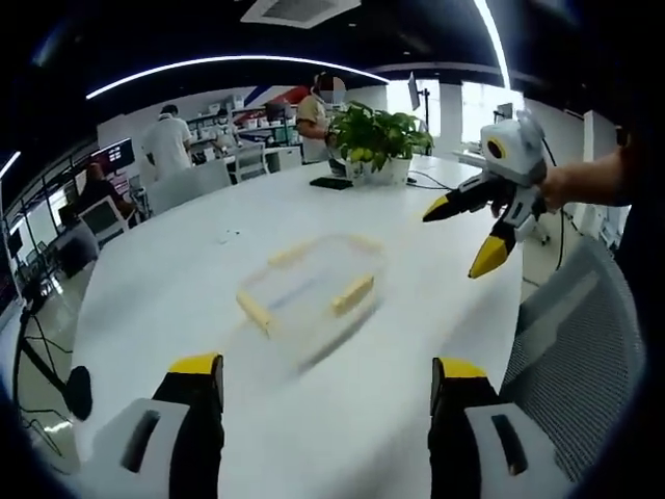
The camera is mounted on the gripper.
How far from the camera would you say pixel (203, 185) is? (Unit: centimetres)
The camera is 93 cm from pixel (203, 185).
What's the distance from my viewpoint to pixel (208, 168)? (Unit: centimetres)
About 94 cm.
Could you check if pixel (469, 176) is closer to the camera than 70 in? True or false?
True.
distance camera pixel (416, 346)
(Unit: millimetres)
I'd say 231 mm.
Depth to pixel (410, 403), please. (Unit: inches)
It's roughly 7 in from the lens.
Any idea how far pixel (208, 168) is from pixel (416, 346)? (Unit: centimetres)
About 116 cm apart.
